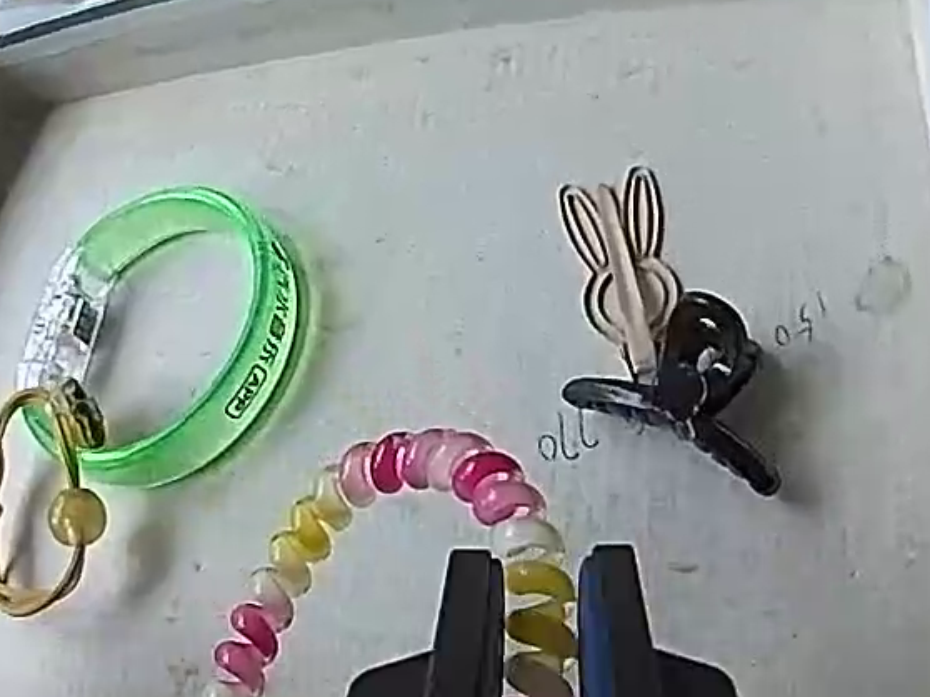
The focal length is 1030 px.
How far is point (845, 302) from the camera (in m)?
0.20
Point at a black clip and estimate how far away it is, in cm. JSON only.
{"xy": [710, 357], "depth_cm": 18.2}
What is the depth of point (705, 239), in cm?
21.7
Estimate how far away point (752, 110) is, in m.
0.23
